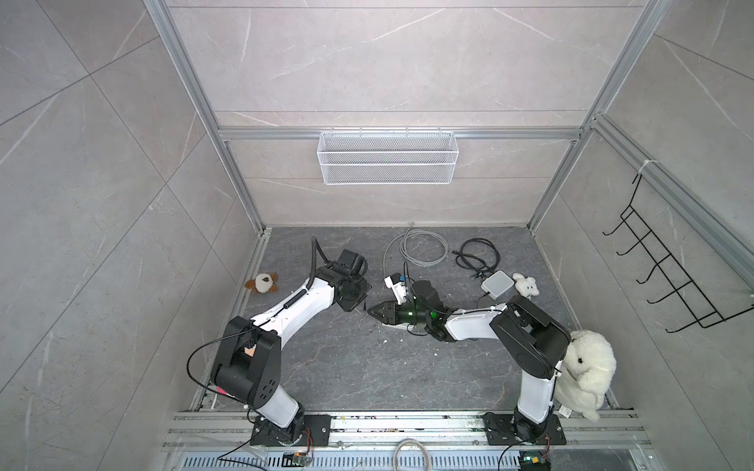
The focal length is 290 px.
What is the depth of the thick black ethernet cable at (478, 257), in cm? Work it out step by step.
Edges: (463, 242), (493, 272)
True size ≈ 17.0 cm
Size in pixels = √((493 - 463)² + (272 - 242)²) = 42 px
Depth = focal length · true size / size in pixels = 290 · 17.0 / 42 = 117.4 cm
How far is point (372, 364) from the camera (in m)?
0.864
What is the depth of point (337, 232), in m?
1.220
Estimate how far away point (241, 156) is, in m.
1.016
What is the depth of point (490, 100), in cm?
87.8
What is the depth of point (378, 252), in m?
1.148
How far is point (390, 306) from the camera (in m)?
0.798
